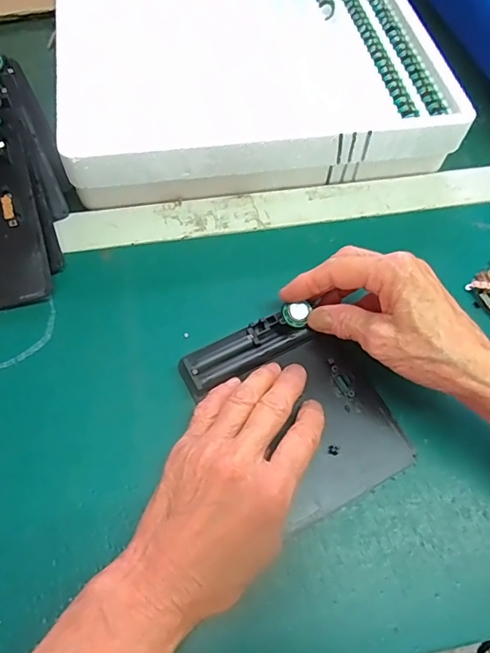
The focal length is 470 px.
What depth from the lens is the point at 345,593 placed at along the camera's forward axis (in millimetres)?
267

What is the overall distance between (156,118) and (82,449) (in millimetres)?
249

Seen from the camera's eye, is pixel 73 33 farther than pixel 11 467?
Yes

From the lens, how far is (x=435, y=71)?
1.334 ft

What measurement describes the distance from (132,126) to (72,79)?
0.069 metres

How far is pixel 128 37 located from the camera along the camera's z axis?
1.353ft

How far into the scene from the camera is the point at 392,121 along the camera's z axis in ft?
1.238

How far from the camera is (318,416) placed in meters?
0.291

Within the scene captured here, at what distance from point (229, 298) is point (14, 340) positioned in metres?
0.154

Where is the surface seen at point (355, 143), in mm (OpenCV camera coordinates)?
(85, -141, 367)

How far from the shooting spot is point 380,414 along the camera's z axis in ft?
1.032

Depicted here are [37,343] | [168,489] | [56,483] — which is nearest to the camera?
[168,489]

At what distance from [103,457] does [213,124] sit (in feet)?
0.834

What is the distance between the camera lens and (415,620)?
0.263m

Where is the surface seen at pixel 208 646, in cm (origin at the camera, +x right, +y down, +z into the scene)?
(-2.0, 17.1, 25.1)

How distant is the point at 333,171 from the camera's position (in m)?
0.406

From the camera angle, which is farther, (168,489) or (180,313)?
(180,313)

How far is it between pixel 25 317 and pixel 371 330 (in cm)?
23.7

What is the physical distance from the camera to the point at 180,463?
262 millimetres

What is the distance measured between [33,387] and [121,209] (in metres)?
0.159

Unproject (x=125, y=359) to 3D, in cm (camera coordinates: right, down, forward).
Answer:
(-8.3, 2.3, 32.8)

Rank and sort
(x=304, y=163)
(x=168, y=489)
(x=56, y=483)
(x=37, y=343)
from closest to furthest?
1. (x=168, y=489)
2. (x=56, y=483)
3. (x=37, y=343)
4. (x=304, y=163)

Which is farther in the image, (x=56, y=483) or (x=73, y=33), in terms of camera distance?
(x=73, y=33)
